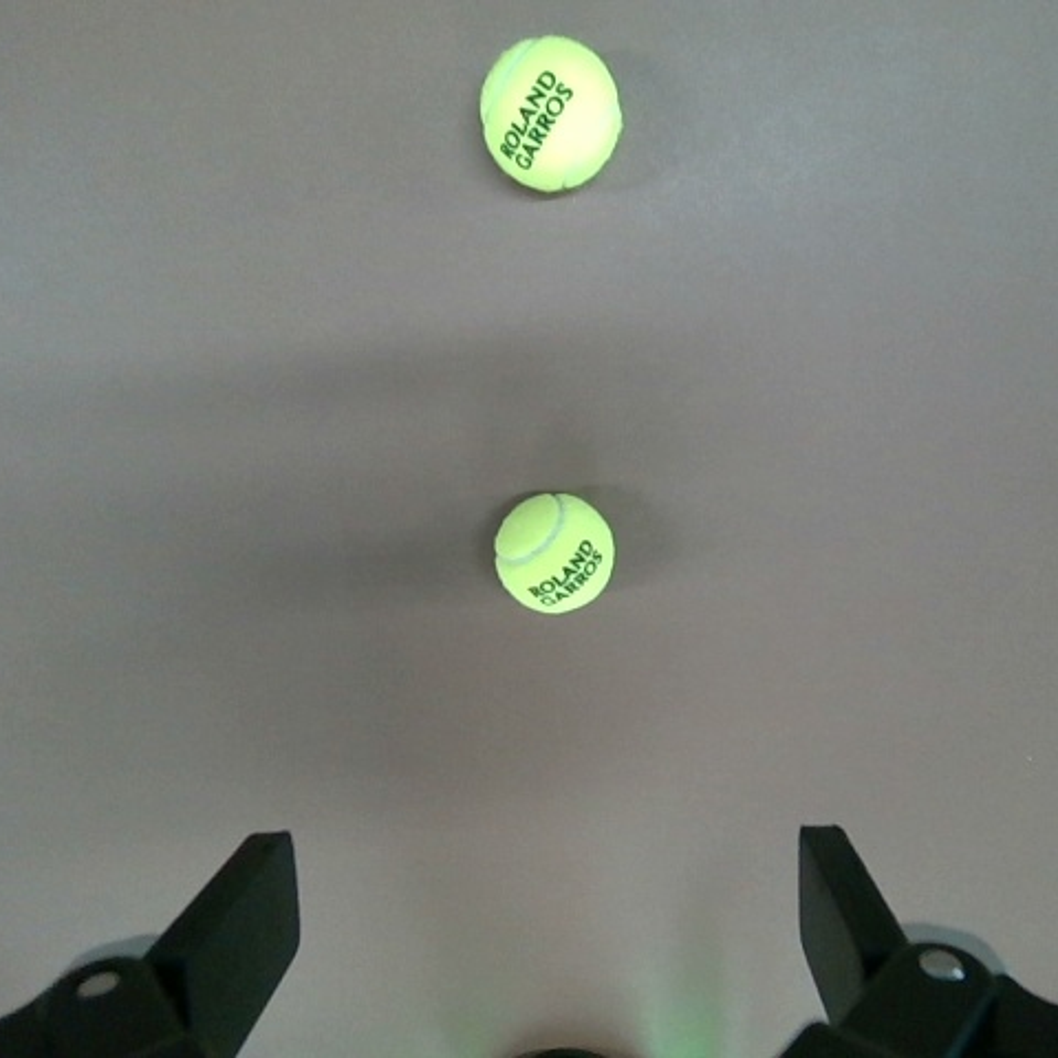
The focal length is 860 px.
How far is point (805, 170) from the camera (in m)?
0.450
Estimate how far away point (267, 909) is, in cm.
13.7
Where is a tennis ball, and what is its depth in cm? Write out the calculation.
Location: (552, 122)
Endpoints: (482, 126), (619, 101)
Size in pixels = √((619 - 482)² + (126 - 101)²) = 139 px
Physical size ≈ 6.5 cm
Distance = focal length · physical size / size in pixels = 860 · 6.5 / 139 = 40.2 cm
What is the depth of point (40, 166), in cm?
44.8
